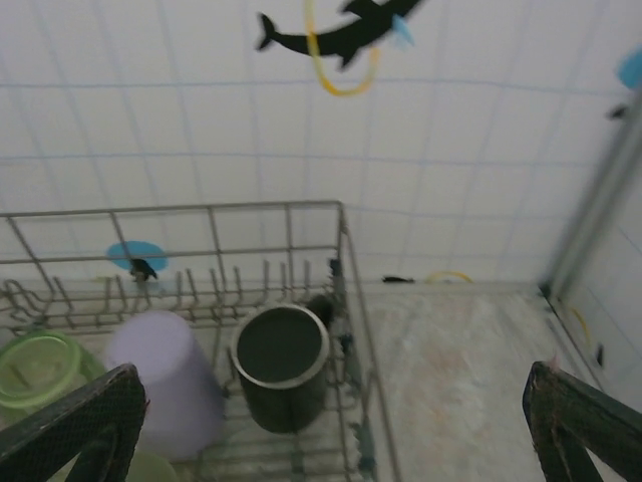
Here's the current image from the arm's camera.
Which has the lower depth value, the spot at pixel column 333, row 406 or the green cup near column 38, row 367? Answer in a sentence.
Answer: Depth-wise, of the spot at pixel column 333, row 406 and the green cup near column 38, row 367, the nearer is the green cup near column 38, row 367.
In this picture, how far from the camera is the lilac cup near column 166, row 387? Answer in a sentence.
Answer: Seen from the camera, the lilac cup near column 166, row 387 lies at a depth of 11.2 inches.
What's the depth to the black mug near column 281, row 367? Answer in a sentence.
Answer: From the lens, the black mug near column 281, row 367 is about 12.3 inches away.
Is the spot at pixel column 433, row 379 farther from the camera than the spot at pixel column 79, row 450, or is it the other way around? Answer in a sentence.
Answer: Of the spot at pixel column 433, row 379 and the spot at pixel column 79, row 450, the one with the larger depth is the spot at pixel column 433, row 379.
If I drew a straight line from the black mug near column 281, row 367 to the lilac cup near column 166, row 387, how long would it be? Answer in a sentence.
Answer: In the real scene, the black mug near column 281, row 367 and the lilac cup near column 166, row 387 are separated by 3.4 inches, point to point.
